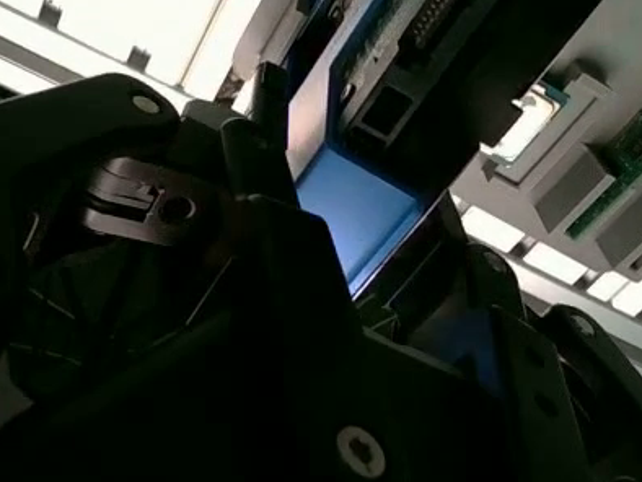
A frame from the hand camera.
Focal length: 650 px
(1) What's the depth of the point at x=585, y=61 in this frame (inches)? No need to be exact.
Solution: 10 in.
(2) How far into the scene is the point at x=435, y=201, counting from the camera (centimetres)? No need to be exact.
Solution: 12 cm.
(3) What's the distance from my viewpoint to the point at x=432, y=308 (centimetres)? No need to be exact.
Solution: 12 cm.
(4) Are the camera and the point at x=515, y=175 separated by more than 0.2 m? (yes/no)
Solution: Yes.
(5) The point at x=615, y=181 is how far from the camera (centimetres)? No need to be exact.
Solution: 26 cm.
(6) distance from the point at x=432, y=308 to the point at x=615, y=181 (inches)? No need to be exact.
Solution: 7 in.
